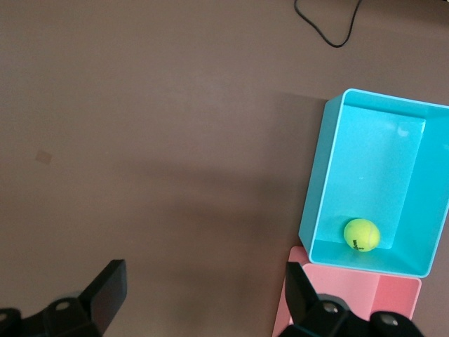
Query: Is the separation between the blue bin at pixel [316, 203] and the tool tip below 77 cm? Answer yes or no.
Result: Yes.
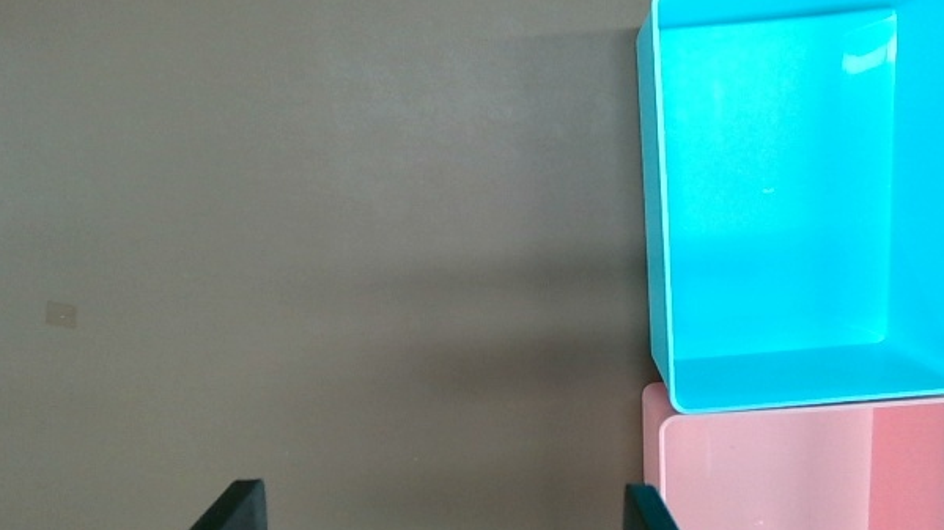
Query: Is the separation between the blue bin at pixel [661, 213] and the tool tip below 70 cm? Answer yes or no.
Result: Yes.
